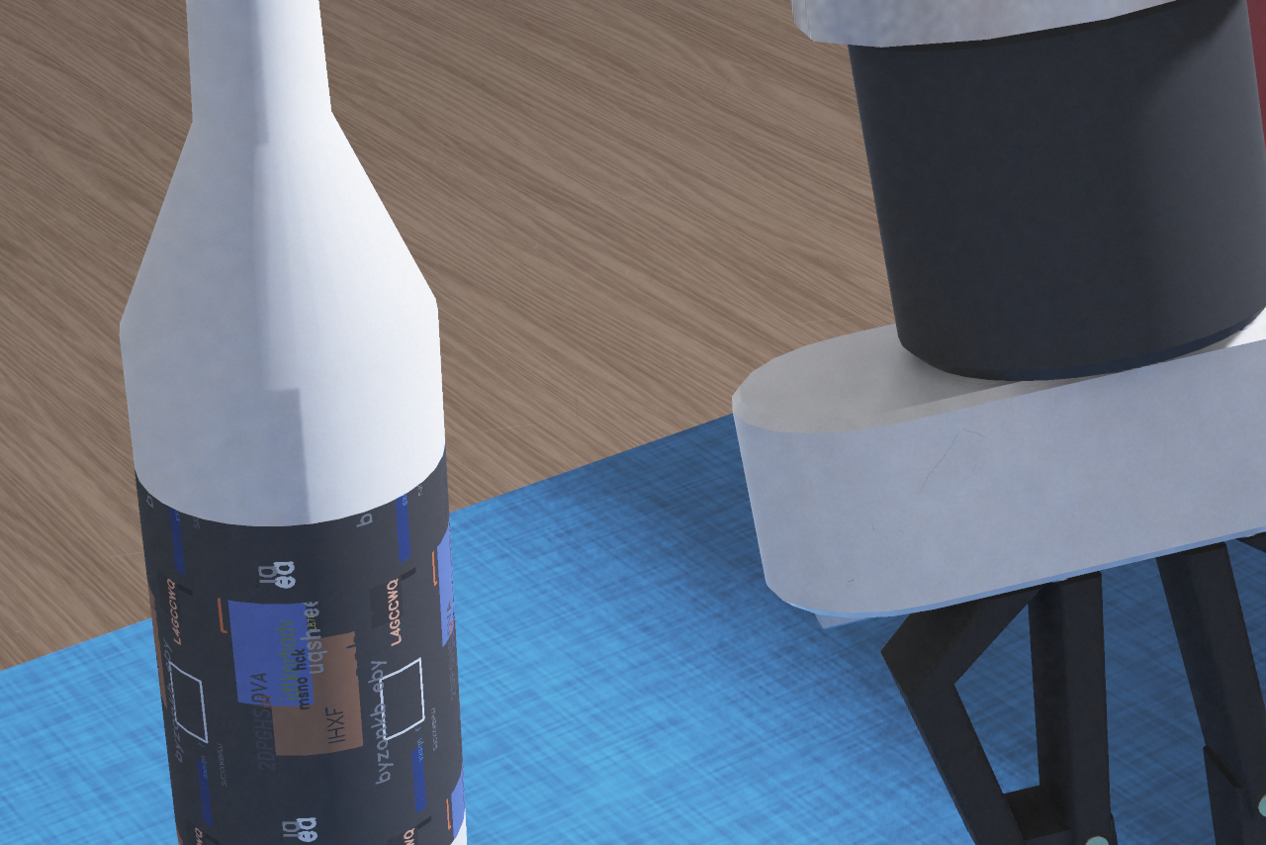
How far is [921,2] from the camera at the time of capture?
0.432 meters

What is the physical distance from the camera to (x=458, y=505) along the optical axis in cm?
227.3

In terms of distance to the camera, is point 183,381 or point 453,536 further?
point 453,536

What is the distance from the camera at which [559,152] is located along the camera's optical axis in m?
2.946

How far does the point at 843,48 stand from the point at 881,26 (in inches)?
110.63

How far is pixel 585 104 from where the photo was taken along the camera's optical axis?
120.88 inches

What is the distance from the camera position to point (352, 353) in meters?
0.627

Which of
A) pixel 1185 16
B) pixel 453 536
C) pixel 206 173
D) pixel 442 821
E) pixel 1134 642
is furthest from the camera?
pixel 453 536

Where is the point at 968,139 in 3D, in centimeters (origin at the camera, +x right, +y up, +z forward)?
(5.5, 4.6, 44.5)

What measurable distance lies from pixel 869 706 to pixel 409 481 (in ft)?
0.768

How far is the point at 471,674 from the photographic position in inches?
33.64

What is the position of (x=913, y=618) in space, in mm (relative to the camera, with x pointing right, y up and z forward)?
(52, -36, 505)

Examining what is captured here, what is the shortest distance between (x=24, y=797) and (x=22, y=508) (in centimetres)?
151.7

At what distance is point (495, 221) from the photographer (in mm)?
2788

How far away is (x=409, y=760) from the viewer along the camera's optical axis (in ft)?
2.243

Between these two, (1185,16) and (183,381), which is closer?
(1185,16)

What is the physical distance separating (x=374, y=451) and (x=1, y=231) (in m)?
2.233

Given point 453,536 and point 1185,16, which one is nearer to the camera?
point 1185,16

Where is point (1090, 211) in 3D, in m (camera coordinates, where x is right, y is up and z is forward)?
(0.074, 0.034, 0.443)

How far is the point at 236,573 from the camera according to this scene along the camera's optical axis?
64.6cm

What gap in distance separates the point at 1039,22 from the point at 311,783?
1.058 ft

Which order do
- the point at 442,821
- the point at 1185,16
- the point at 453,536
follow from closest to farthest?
the point at 1185,16
the point at 442,821
the point at 453,536

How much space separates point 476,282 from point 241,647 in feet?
6.602
